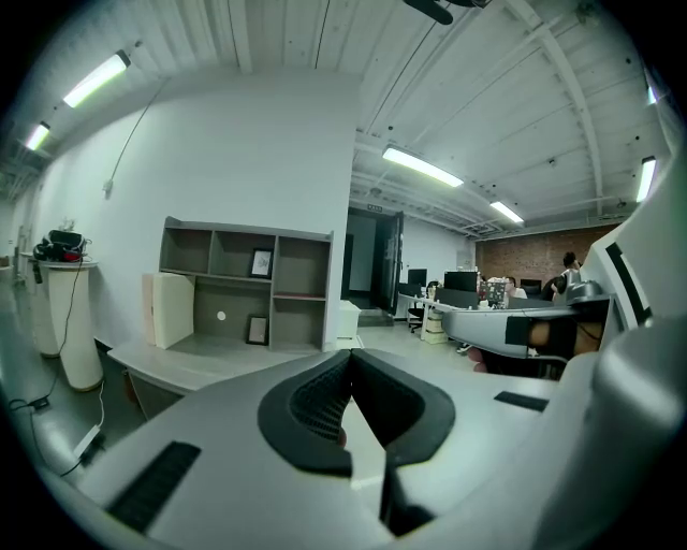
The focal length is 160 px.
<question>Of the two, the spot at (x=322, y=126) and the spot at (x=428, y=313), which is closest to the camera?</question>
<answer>the spot at (x=322, y=126)</answer>
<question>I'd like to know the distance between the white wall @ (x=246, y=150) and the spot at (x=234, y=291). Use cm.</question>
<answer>79.5 centimeters</answer>
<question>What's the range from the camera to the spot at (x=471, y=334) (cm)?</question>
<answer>10.5 centimeters</answer>
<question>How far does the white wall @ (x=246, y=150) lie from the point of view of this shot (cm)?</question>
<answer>72.0 centimeters</answer>
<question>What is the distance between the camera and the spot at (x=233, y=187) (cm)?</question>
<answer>71.8 centimeters</answer>
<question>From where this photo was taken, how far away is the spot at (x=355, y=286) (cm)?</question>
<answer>528.1 centimeters</answer>
